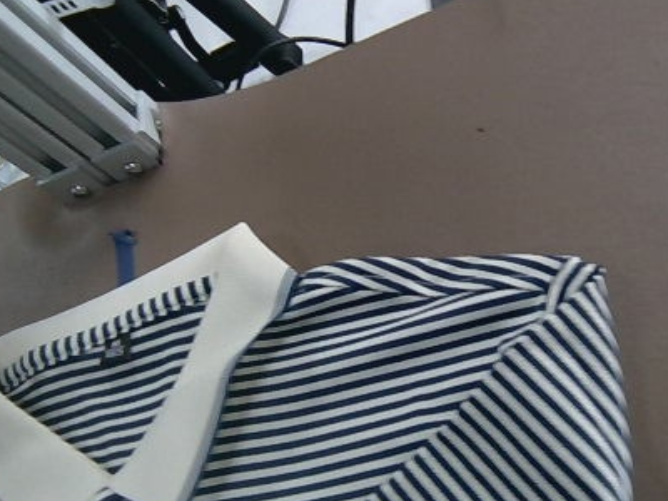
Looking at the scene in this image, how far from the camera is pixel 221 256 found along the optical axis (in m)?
0.361

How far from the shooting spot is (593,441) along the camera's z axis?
0.257m

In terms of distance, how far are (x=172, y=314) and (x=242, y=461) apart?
7.9cm

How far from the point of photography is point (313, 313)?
0.327 metres

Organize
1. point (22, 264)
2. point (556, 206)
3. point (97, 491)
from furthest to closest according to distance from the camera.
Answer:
point (22, 264) → point (97, 491) → point (556, 206)

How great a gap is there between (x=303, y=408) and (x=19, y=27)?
191mm

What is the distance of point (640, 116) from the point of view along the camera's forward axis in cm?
30.7

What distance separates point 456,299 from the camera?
11.86 inches

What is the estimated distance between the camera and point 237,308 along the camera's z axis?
339 millimetres

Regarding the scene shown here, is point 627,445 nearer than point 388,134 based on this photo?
Yes

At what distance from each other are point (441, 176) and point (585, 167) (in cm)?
6.2

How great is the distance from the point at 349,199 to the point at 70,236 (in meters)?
0.161

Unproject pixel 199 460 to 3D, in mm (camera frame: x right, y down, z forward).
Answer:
(-54, 84, 312)

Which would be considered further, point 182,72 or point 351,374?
point 182,72

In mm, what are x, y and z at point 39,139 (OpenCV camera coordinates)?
(-138, -52, 381)

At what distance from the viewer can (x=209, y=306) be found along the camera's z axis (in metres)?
0.348

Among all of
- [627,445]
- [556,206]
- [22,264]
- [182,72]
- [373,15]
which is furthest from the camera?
[373,15]

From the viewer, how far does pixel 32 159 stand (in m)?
0.395

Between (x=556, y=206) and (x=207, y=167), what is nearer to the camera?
(x=556, y=206)

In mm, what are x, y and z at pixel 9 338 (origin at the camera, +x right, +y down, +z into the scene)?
(-160, 44, 397)

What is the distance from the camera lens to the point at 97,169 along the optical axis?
40.8 cm

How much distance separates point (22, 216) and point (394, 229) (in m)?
0.227

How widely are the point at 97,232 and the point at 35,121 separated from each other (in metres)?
0.067
